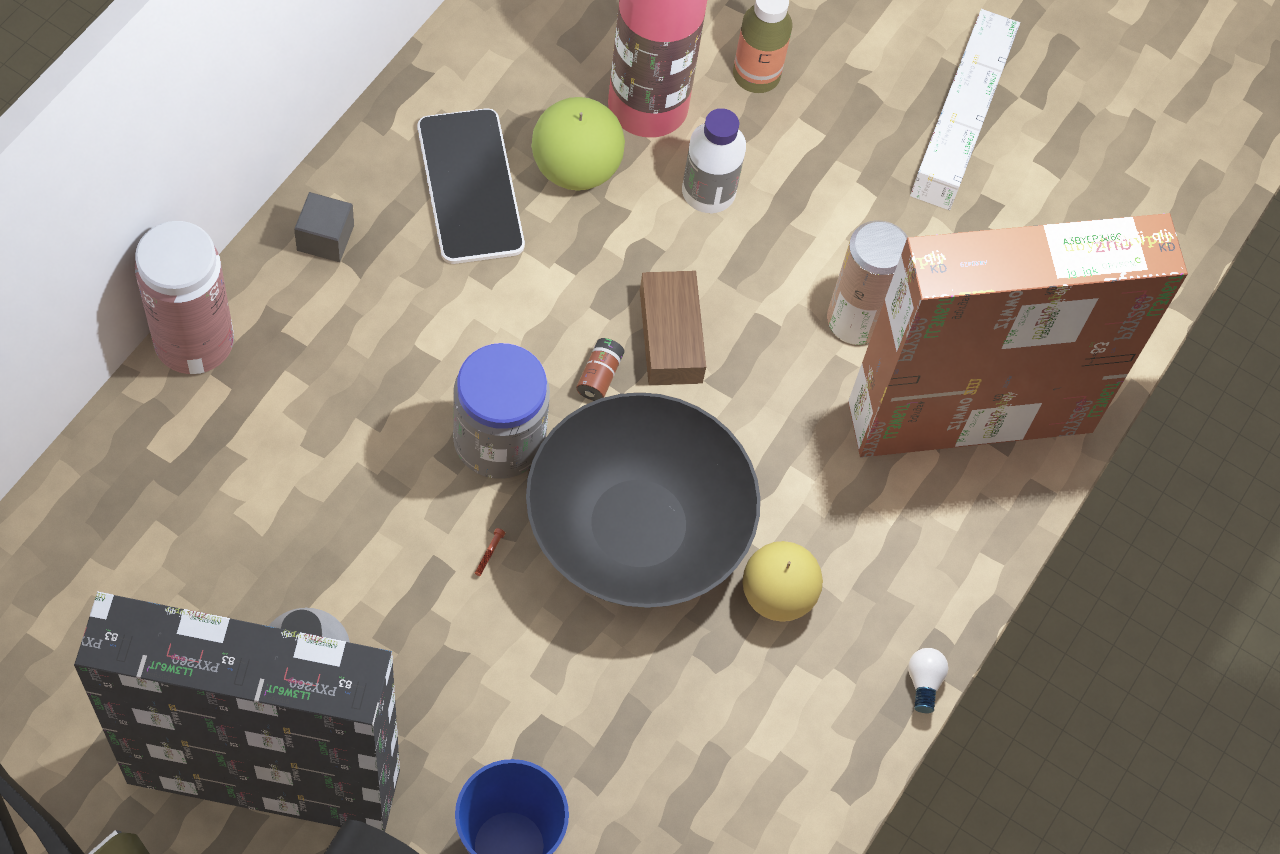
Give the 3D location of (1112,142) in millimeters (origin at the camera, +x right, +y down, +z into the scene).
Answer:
(447, -269, 2099)

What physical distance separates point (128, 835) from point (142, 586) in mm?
295

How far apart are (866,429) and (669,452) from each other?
17.0 centimetres

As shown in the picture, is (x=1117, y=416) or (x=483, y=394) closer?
(x=483, y=394)

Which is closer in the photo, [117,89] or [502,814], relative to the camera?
[117,89]

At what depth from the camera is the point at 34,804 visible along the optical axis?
162.0 cm

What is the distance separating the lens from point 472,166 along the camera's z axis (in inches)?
79.64

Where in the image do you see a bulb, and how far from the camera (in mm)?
(927,677), 1819 mm

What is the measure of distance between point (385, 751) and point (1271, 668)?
1.462 meters

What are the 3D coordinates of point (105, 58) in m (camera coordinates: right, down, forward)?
(-0.385, -0.266, 1.600)

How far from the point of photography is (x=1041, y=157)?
2.085m

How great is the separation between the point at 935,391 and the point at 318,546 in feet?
1.738

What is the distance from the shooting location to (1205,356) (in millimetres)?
2914

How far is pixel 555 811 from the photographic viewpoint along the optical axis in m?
1.709

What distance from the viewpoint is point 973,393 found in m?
1.847

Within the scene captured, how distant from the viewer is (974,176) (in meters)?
2.070

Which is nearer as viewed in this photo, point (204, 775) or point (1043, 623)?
point (204, 775)

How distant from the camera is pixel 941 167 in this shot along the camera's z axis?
2.020m
